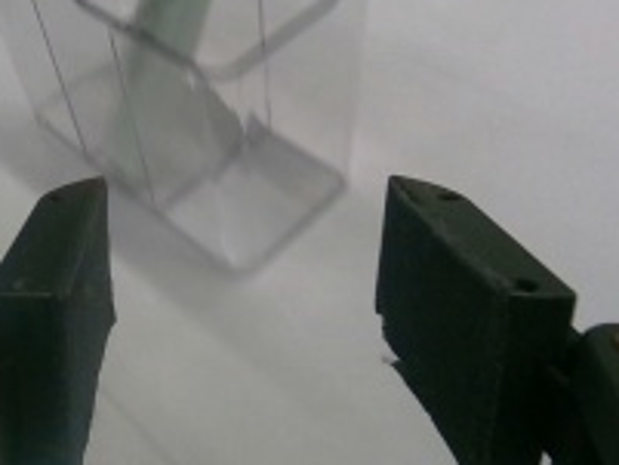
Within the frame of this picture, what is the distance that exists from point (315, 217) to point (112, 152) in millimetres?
75

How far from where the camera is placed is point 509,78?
286mm

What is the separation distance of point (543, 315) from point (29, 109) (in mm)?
254

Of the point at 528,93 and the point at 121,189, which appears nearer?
the point at 121,189

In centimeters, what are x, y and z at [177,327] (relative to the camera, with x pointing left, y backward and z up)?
(4.2, -21.1, -3.0)

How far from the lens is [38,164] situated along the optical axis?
254 mm

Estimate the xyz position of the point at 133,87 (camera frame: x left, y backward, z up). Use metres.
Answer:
(0.050, -0.183, 0.041)

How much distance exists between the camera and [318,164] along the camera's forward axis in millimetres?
222

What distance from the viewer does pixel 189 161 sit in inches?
7.45

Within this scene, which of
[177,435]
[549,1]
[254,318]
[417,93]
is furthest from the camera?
[549,1]

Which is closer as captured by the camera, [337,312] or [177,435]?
[177,435]

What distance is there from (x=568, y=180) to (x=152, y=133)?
14.8 centimetres

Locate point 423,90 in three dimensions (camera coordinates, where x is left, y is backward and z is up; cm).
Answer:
(-4.5, -28.0, 5.8)

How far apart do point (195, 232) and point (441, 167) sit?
0.094 meters

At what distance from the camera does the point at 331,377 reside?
8.00 inches

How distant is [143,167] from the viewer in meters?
0.218

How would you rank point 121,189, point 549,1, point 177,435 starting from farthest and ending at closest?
point 549,1
point 121,189
point 177,435

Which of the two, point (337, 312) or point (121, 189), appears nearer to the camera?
point (337, 312)

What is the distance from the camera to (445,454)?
19.2 centimetres

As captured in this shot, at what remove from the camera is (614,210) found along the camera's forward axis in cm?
24.5

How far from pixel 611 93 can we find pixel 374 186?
0.105 meters

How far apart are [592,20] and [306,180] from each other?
6.60 inches

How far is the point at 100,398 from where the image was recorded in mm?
195
